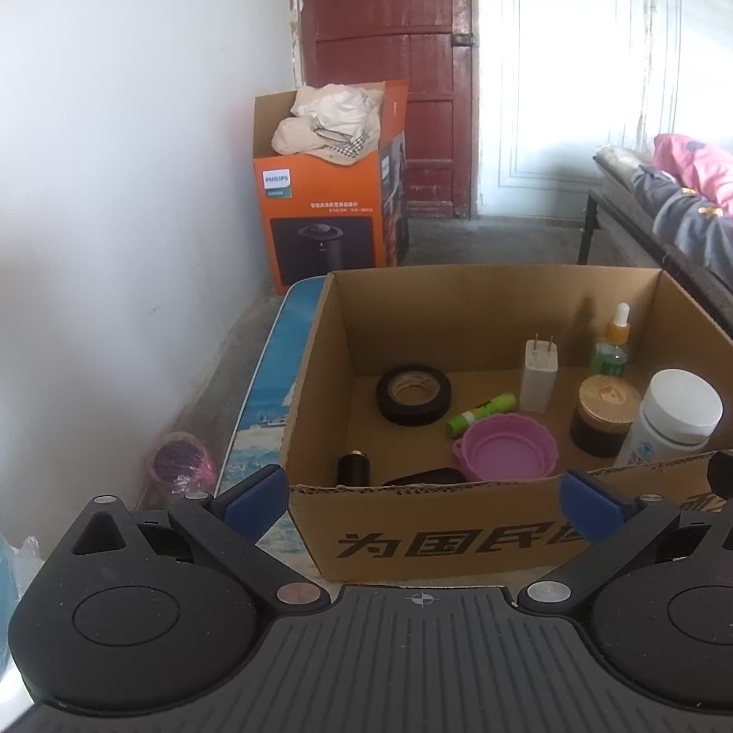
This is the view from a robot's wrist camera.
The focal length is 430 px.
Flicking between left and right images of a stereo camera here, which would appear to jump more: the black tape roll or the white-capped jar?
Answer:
the white-capped jar
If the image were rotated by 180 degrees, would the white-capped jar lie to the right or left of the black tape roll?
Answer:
left
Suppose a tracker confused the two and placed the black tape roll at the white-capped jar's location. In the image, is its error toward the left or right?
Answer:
right
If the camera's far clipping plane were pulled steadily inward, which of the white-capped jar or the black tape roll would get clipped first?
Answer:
the black tape roll
